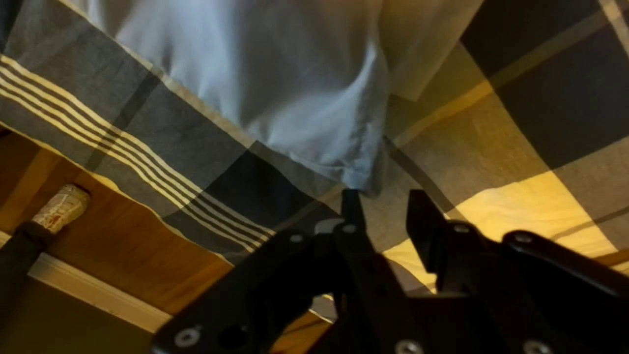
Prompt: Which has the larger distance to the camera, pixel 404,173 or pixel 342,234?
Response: pixel 404,173

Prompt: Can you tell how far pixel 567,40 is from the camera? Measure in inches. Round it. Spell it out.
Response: eight inches

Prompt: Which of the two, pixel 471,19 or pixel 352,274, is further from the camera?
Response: pixel 471,19

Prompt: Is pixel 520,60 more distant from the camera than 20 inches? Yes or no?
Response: no

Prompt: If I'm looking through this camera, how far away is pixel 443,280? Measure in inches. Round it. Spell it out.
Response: five inches

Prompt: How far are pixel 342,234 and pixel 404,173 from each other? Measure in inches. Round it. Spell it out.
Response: seven inches

